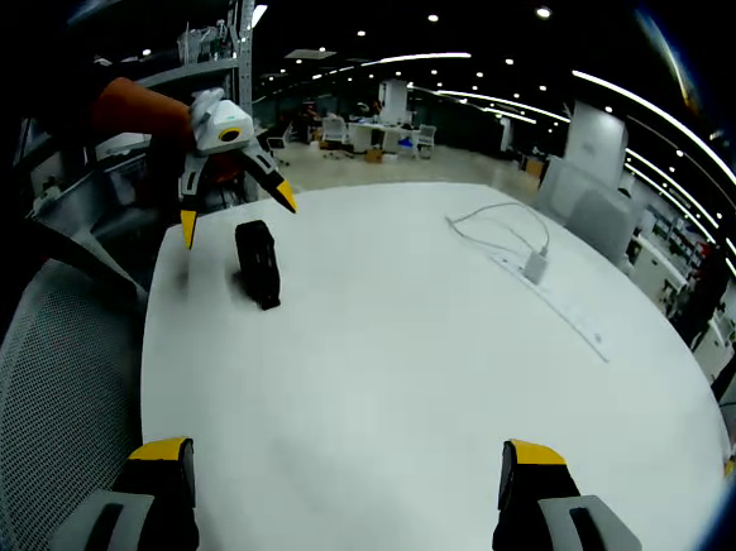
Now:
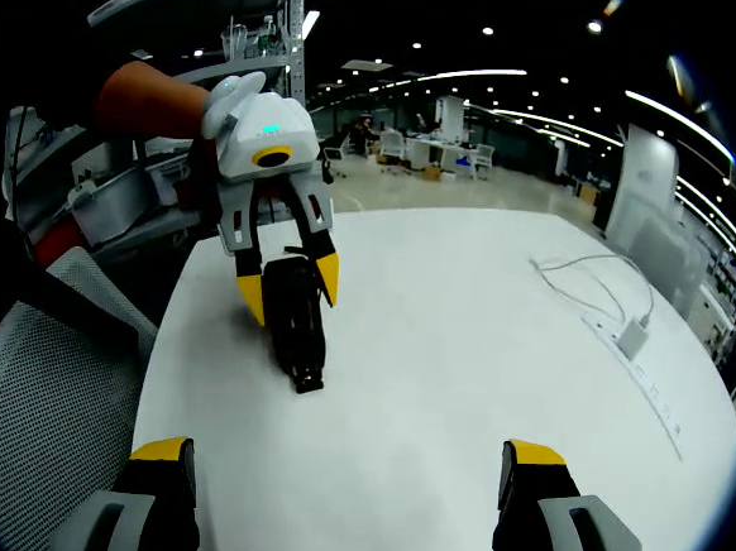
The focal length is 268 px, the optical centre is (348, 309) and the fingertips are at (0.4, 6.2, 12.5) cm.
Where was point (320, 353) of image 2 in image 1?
[276, 284]
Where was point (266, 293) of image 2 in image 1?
[240, 244]
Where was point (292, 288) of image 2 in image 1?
[257, 235]
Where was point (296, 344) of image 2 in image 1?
[259, 278]
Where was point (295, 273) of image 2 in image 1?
[257, 228]
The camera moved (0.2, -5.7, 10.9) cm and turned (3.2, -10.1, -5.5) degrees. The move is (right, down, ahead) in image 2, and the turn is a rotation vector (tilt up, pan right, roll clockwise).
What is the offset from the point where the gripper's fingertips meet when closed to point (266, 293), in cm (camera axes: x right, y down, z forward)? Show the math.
Match in image 1: (240, 244)
Lens distortion: too large to triangulate
Depth ≈ 21.6 cm
Right of the camera ≈ -6.9 cm
Down from the camera ≈ -1.3 cm
From the fingertips = (right, down, depth) − fingertips = (-6.9, -1.3, 21.6) − (0.4, 6.2, 12.5) = (-7.3, -7.5, 9.1) cm
Between the fingers? no
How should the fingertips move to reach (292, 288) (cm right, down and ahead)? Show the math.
Match in image 1: (257, 235)
Lens distortion: too large to triangulate
Depth ≈ 20.4 cm
Right of the camera = (x − centre x) × depth / focal length = (292 − 348) × 20.4 / 268 = -4.3 cm
Down from the camera = (y − centre y) × depth / focal length = (288 − 309) × 20.4 / 268 = -1.6 cm
From the fingertips = (right, down, depth) − fingertips = (-4.3, -1.6, 20.4) − (0.4, 6.2, 12.5) = (-4.7, -7.8, 7.9) cm
Between the fingers? no
